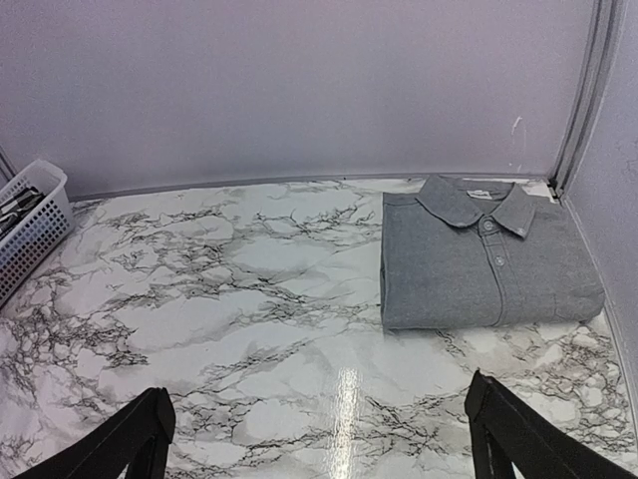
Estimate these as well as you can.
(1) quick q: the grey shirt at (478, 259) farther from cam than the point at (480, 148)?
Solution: no
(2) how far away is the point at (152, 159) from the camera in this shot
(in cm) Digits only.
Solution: 57.6
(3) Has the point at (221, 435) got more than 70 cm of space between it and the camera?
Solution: no
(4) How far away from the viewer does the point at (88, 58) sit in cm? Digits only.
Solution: 42.8
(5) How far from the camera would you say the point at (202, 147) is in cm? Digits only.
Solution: 54.8
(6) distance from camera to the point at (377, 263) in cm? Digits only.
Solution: 41.8
